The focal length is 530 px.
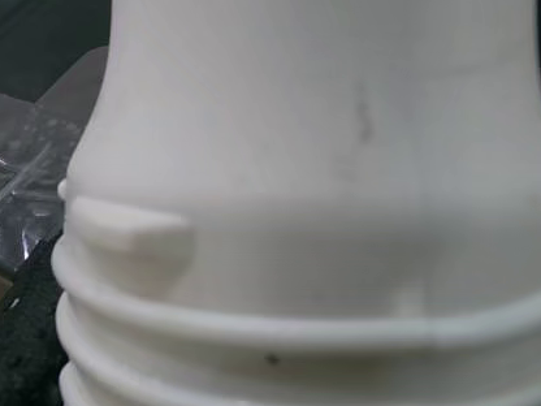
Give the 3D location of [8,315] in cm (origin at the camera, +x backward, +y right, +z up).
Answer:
(-6.4, -3.3, -1.4)

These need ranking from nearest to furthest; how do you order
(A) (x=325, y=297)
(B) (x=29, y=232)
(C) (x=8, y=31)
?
(A) (x=325, y=297) < (B) (x=29, y=232) < (C) (x=8, y=31)

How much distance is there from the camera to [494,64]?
0.07 metres

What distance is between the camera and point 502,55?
0.07 metres

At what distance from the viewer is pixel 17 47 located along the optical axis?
10.78 inches

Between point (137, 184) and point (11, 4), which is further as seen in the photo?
point (11, 4)

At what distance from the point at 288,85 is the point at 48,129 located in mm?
199

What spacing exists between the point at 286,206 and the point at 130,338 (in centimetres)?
2.3

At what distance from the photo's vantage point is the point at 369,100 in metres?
0.06

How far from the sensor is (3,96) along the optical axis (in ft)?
0.81

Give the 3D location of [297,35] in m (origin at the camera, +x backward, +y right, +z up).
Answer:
(-0.060, 0.003, 0.019)

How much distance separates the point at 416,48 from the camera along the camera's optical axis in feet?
0.20

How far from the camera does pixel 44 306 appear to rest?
0.07 metres

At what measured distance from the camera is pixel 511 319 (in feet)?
0.20

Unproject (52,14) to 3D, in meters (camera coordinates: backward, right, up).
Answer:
(-0.289, -0.127, 0.109)

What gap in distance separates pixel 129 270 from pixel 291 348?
20 mm

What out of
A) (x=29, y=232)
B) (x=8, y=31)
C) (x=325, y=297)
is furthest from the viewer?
(x=8, y=31)

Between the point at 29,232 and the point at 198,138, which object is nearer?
the point at 198,138

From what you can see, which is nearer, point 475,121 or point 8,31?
point 475,121

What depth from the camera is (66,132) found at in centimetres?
22.7

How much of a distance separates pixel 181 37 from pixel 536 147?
4.7cm

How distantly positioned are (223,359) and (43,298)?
1.07 inches

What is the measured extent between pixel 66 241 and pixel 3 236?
0.501 ft
